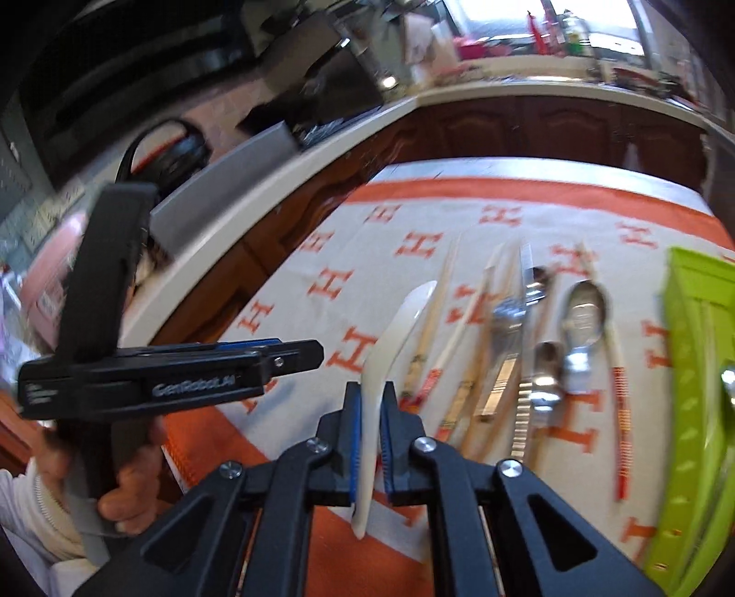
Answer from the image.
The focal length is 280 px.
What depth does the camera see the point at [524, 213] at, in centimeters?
28.3 cm.

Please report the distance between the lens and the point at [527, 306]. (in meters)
0.204 m.

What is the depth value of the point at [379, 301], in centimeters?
27.6 cm.

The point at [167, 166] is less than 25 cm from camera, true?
Nope.

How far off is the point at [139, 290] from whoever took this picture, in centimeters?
39.0 cm.

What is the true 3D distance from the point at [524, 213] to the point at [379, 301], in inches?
8.1 in.

